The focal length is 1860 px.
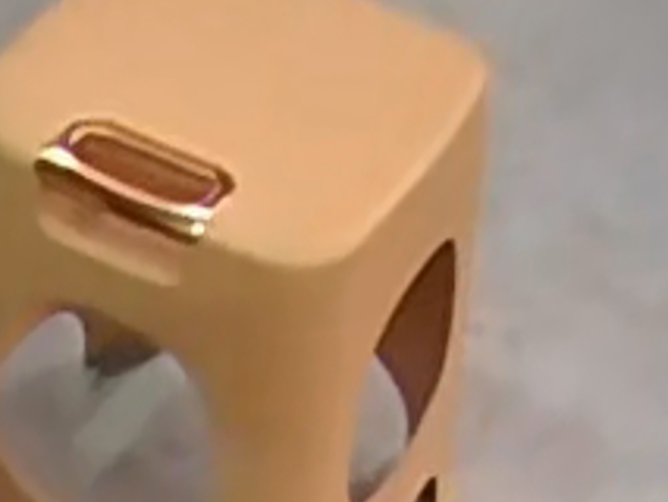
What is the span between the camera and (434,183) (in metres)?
1.213

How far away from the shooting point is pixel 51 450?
1710mm

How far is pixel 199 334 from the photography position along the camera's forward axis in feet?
3.719

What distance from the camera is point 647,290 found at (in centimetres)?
178.0

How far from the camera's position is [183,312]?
112.2cm

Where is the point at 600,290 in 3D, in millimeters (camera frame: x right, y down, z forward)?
(256, 38, 1810)

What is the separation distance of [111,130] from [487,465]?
0.598 metres

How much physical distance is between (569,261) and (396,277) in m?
0.601

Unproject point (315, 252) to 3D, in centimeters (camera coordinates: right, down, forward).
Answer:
(-1.1, 0.1, 112.7)

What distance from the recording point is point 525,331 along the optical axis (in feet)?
5.866

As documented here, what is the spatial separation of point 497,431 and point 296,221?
718 millimetres

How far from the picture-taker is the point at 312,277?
113.1 centimetres

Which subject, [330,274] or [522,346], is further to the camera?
[522,346]

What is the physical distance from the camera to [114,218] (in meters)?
1.166

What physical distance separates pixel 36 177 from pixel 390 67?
0.263m

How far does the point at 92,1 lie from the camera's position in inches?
48.70

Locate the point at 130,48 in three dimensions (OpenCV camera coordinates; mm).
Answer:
(-131, -130, 1199)

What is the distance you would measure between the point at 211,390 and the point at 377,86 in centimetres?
24.0

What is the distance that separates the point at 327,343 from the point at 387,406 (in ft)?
1.540

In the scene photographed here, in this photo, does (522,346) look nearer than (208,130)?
No
